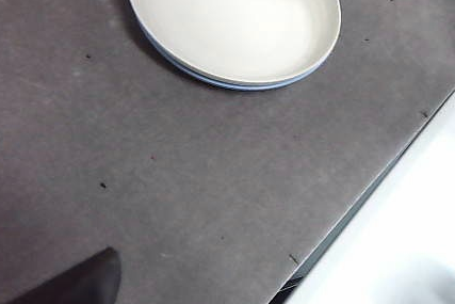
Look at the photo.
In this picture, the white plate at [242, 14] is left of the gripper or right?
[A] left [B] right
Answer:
A
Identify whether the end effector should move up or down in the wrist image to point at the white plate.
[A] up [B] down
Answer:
A
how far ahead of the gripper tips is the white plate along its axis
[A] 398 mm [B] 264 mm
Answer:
A
